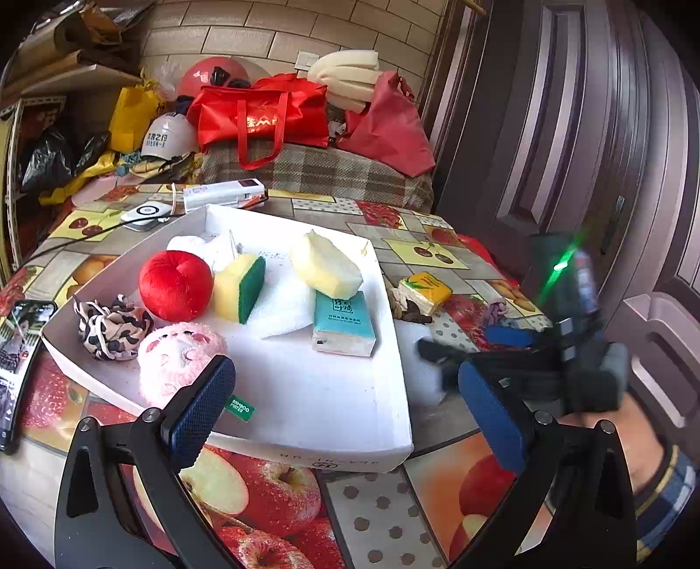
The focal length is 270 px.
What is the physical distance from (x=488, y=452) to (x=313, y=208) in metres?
0.52

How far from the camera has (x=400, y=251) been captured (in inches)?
18.51

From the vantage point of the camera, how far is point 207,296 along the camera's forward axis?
19.4 centimetres

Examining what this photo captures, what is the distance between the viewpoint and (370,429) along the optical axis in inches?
6.38

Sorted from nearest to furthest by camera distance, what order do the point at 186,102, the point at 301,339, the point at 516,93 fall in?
the point at 301,339 → the point at 186,102 → the point at 516,93

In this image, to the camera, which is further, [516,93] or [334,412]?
[516,93]

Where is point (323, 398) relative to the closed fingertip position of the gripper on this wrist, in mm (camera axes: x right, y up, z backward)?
(-16, -43, -45)

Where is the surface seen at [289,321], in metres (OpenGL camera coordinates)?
(-0.043, -0.027, -0.202)

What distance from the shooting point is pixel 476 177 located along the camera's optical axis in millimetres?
839

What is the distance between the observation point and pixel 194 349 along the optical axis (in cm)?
13.0

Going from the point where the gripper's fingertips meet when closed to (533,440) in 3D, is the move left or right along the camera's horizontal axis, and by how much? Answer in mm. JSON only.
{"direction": "right", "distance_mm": 55}

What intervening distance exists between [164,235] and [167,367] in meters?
0.20

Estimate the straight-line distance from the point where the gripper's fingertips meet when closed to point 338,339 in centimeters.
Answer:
7.5

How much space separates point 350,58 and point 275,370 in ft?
2.85

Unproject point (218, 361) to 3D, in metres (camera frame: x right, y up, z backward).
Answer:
(-0.053, -0.031, -0.101)

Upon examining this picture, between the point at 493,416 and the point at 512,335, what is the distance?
7.15 inches

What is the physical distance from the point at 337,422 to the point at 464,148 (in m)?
0.92

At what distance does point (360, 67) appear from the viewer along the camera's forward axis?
24.78 inches

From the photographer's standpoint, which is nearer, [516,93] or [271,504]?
[271,504]

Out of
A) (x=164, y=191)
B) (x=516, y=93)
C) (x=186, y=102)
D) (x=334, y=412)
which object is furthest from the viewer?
(x=516, y=93)

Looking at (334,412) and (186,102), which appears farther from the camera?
(186,102)

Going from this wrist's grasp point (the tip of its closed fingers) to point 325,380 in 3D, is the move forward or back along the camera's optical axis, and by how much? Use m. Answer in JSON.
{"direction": "forward", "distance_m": 0.060}

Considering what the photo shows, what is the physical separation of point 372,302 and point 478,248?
75.6 cm

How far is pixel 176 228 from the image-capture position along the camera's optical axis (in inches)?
10.66

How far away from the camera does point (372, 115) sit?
666mm

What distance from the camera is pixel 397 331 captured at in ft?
0.79

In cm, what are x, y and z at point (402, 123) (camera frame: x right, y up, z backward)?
(16.9, 49.6, -69.8)
